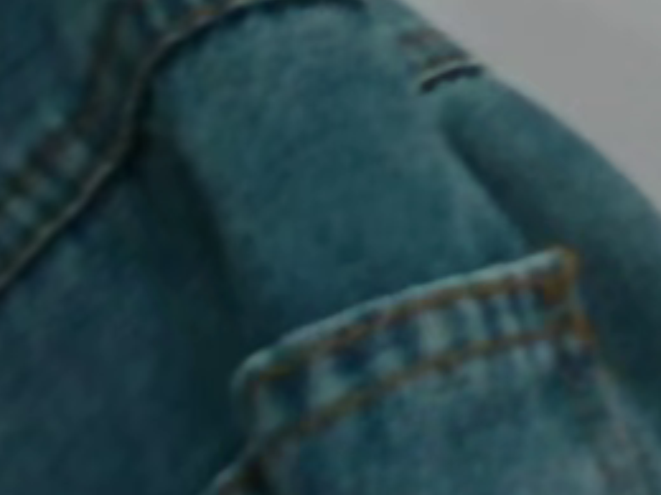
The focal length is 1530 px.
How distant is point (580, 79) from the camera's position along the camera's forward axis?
396mm

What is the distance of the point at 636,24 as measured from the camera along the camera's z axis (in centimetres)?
37.8

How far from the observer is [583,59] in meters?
0.393

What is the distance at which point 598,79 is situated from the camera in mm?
392
